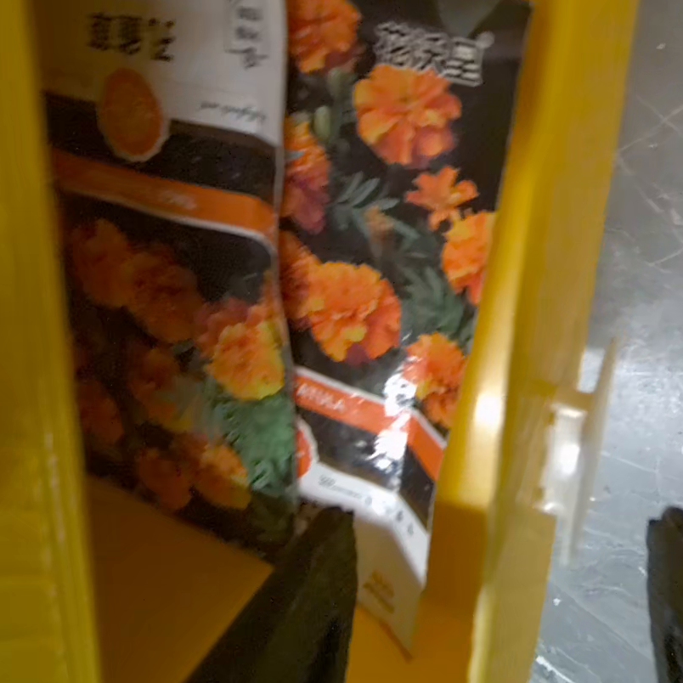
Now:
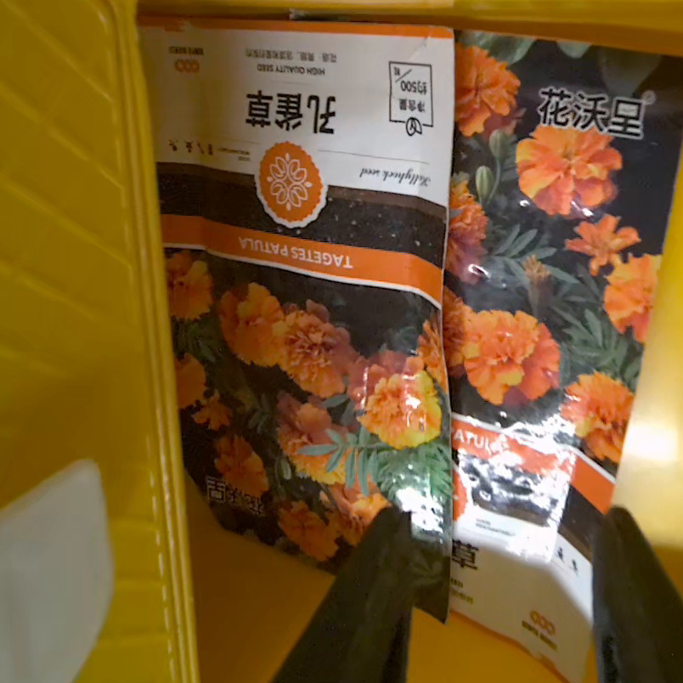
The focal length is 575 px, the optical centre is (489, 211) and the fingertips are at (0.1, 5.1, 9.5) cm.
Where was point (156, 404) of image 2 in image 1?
[38, 374]
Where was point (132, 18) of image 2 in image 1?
out of view
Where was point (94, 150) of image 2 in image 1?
out of view
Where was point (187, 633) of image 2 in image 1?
[84, 633]
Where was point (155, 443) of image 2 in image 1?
[36, 421]
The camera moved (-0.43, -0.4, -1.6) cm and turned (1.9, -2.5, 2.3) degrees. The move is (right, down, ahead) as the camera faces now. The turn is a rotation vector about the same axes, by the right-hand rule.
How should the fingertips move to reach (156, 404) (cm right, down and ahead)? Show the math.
In image 1: (38, 374)
Lens distortion: small
Corrected for the turn = (38, 374) rotated by (-1.9, 2.5, -2.3) degrees = (80, 406)
Disparity in x = 80 - 156 = -76 px
Pixels from centre = 80 - 489 = -409 px
Depth = (focal length · move right - pixels from centre · move ahead) / disparity = (575 · (-0.43) - (-409) · (-1.6)) / (-76) = (-247.25 - 654.4) / (-76) = -901.65 / (-76) = 11.9 cm
Right of the camera ≈ -6.9 cm
Down from the camera ≈ 3.7 cm
Offset = (right, down, depth) - fingertips = (-6.9, 3.7, 11.9) - (0.1, 5.1, 9.5) = (-7.0, -1.4, 2.4) cm
Would the fingertips close on that exact spot? no
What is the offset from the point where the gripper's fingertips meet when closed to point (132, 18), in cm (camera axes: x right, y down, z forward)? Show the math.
In image 1: out of view, so can't triangulate
Depth ≈ 10.3 cm
Right of the camera ≈ -6.4 cm
Down from the camera ≈ -3.2 cm
Offset = (right, down, depth) - fingertips = (-6.4, -3.2, 10.3) - (0.1, 5.1, 9.5) = (-6.5, -8.3, 0.8) cm
Would the fingertips close on that exact spot? no
